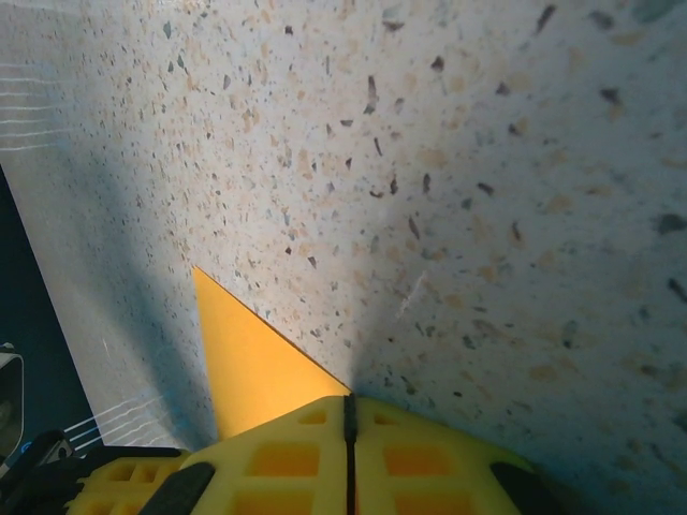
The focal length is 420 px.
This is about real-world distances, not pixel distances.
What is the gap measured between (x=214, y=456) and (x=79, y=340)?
1.640 ft

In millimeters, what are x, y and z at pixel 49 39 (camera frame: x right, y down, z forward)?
(-136, -103, 192)

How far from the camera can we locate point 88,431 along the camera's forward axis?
649 mm

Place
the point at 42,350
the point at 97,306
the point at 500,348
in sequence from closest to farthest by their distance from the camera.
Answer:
the point at 500,348 → the point at 97,306 → the point at 42,350

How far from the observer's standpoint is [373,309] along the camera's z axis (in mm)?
80

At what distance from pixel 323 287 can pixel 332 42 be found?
47 millimetres

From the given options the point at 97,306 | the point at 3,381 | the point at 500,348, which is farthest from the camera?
the point at 97,306

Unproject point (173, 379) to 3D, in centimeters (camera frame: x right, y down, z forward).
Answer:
(-8.5, 5.9, 20.8)

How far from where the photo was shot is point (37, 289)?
1.937 ft

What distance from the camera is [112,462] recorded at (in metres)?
0.180

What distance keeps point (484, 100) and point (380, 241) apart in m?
0.029

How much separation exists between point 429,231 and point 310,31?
0.129ft

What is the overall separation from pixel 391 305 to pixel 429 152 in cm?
2.8

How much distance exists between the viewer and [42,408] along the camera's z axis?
62.2 centimetres

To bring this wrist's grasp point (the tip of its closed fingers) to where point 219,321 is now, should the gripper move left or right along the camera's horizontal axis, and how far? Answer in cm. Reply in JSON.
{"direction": "left", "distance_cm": 4.3}

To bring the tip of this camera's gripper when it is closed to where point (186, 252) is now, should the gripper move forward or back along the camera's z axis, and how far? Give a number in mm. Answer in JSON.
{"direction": "forward", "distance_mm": 50}

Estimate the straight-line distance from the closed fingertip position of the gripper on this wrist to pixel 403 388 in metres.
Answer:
0.019

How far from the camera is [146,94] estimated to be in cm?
12.9

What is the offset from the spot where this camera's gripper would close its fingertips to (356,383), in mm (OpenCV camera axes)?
(1, -8, -2)

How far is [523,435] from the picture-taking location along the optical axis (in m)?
0.063

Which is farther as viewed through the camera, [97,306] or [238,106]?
[97,306]

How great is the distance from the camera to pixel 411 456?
0.070 m

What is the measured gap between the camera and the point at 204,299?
14.4 centimetres

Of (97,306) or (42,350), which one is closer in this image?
(97,306)

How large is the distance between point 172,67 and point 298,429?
0.097m

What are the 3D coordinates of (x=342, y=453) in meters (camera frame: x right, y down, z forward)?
(0.000, 0.030, 0.065)

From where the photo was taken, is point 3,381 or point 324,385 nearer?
point 324,385
